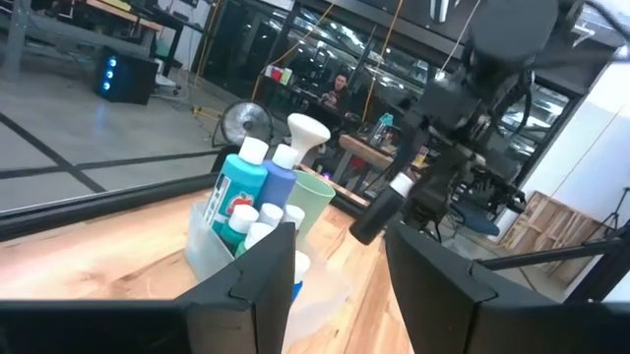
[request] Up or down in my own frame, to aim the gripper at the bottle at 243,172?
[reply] The gripper should go down.
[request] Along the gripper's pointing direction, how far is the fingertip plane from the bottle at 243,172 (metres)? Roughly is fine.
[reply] 0.23m along the approach axis.
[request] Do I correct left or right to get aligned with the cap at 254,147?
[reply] Left, as far as I can tell.
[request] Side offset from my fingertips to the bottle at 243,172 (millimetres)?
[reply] I'd say 89mm to the left.
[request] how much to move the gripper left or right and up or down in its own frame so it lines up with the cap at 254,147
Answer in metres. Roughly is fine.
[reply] Go 0.08m to the left and 0.03m down.
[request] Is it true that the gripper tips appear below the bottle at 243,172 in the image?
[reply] Yes.
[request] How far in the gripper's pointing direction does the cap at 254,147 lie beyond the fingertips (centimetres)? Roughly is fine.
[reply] Around 24cm forward.
